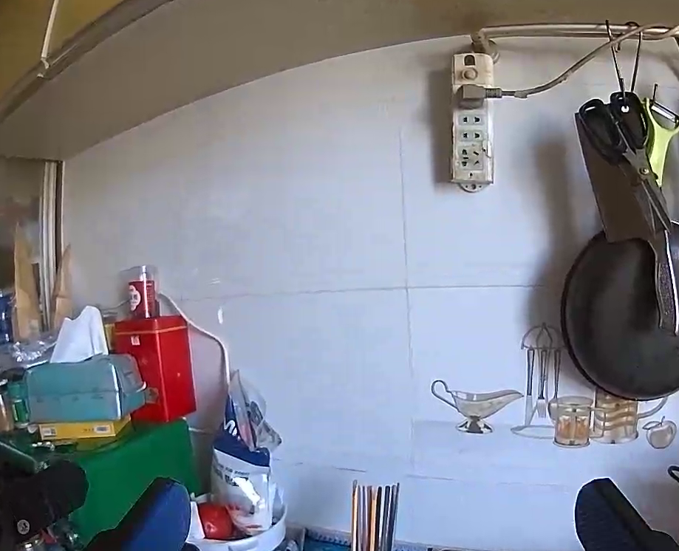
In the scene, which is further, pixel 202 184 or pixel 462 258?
pixel 202 184

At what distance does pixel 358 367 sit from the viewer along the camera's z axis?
700 mm

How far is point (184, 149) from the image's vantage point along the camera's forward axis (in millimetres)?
843

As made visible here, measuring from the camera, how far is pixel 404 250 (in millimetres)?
666

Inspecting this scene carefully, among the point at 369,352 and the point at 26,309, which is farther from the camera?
the point at 26,309

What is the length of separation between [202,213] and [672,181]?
2.544ft

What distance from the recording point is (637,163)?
1.419 ft

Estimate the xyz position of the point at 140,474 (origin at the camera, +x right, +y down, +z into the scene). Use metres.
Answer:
(-0.345, 0.318, 0.663)

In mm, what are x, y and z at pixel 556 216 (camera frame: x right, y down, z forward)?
(293, -90, 573)

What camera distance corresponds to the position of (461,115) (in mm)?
591

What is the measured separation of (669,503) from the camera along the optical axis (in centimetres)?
48.7

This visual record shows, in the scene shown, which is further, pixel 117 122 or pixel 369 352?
pixel 117 122

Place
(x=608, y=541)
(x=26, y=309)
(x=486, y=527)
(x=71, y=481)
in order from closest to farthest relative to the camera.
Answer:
(x=608, y=541) → (x=71, y=481) → (x=486, y=527) → (x=26, y=309)

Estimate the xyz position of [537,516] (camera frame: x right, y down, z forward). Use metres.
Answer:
(0.301, 0.361, 0.576)

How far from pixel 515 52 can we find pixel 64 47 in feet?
2.204

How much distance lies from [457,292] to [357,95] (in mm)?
348

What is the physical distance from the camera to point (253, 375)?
0.782 meters

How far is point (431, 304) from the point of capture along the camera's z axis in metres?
0.650

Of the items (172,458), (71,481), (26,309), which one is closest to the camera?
(71,481)

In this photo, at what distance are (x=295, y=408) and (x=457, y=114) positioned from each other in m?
0.532

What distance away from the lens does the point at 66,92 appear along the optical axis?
2.160 ft

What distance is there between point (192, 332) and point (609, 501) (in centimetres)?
83.2

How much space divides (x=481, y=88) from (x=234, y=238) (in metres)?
0.476
